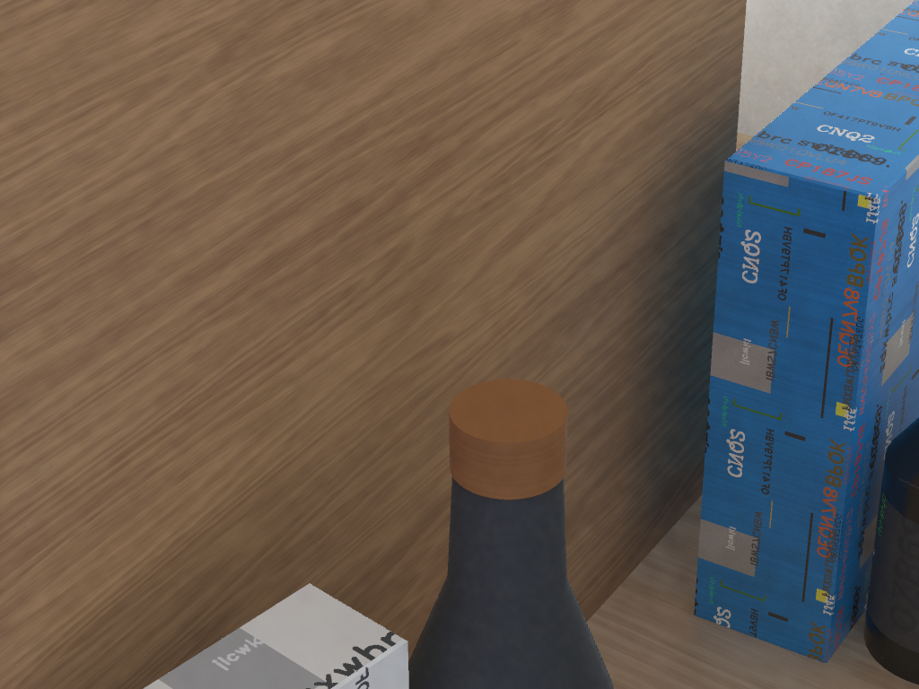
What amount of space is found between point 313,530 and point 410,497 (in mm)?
55

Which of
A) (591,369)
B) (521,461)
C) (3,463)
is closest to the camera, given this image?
(3,463)

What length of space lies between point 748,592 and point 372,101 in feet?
1.01

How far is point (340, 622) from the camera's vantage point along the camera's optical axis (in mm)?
517

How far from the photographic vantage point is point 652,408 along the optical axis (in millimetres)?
800

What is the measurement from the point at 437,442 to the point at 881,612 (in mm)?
218

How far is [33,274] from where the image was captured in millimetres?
456

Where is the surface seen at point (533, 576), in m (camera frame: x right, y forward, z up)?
(0.019, 0.518, -0.060)

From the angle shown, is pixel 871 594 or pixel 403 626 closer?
pixel 403 626

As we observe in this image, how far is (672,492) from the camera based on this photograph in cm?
84.6

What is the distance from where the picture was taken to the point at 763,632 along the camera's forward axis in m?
0.79

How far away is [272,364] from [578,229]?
177 mm

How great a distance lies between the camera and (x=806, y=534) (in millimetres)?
755

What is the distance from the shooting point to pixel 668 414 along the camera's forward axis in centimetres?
81.7

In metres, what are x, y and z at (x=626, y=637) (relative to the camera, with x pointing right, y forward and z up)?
(0.066, 0.794, -0.116)

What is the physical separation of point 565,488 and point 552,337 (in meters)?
0.07

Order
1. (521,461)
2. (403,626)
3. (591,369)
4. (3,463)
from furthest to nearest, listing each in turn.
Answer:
(591,369)
(403,626)
(521,461)
(3,463)

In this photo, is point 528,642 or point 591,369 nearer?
point 528,642

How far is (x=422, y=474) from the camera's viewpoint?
0.65 metres

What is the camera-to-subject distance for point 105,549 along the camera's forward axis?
50.9 cm

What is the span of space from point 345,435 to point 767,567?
0.786 ft

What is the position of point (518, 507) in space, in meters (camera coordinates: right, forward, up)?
(0.015, 0.507, -0.041)

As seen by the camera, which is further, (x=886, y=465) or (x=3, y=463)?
(x=886, y=465)
